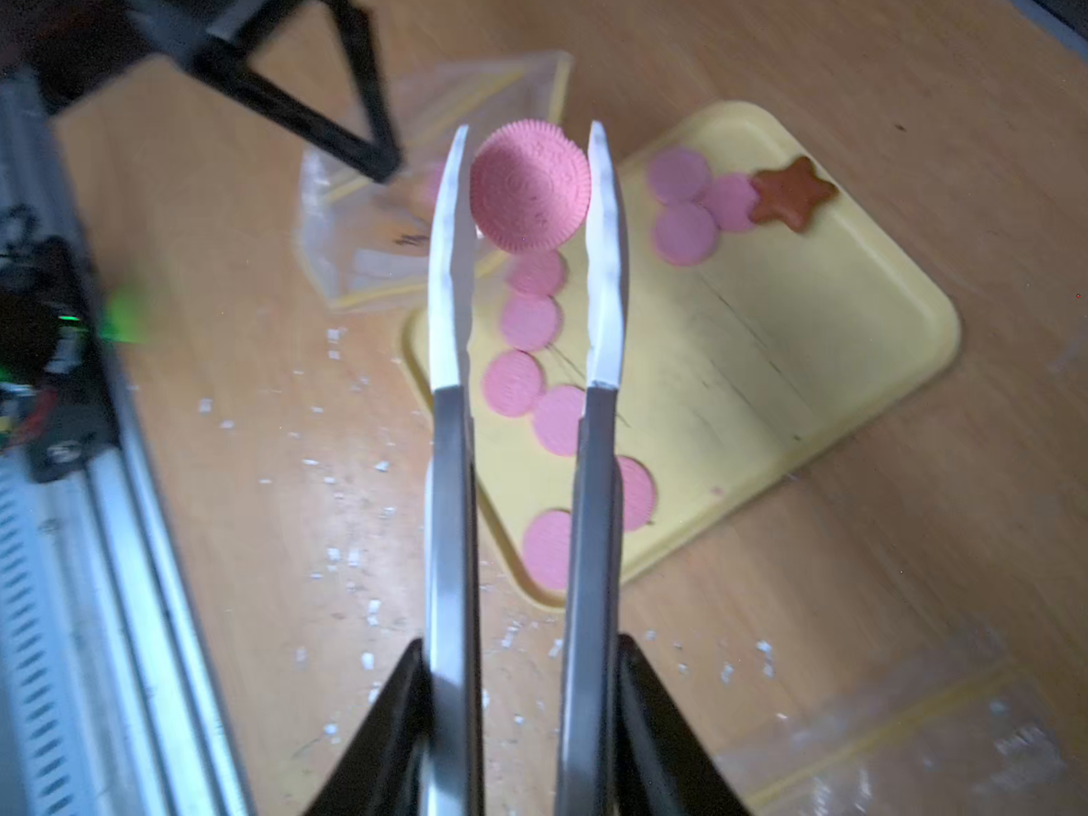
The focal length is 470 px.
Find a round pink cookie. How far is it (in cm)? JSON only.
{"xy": [684, 228], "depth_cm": 32.4}
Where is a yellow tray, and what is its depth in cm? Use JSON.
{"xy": [776, 340], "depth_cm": 29.8}
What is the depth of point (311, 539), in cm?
31.4
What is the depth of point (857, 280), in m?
0.299
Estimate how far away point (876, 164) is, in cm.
31.8
